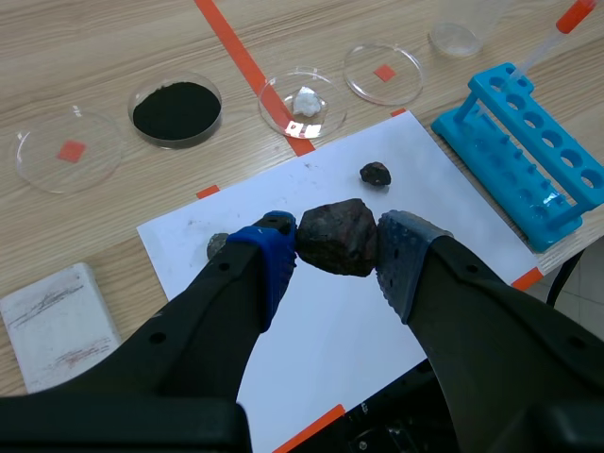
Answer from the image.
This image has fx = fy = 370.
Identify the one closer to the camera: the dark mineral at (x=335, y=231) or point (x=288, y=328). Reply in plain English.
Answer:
Between the dark mineral at (x=335, y=231) and point (x=288, y=328), the one more in the foreground is the dark mineral at (x=335, y=231).
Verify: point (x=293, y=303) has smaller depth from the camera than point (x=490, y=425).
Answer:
No
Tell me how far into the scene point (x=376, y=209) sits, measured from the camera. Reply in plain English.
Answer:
The camera is separated from point (x=376, y=209) by 34.0 centimetres.
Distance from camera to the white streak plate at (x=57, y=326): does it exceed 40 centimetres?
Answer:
No
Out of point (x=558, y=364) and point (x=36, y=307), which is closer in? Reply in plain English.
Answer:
Comparing point (x=558, y=364) and point (x=36, y=307), the smaller distance from the camera belongs to point (x=558, y=364).
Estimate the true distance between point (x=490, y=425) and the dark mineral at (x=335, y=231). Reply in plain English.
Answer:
The 3D distance between point (x=490, y=425) and the dark mineral at (x=335, y=231) comes to 7.4 centimetres.
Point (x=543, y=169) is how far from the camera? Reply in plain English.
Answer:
The camera sees point (x=543, y=169) at a depth of 38.1 centimetres.
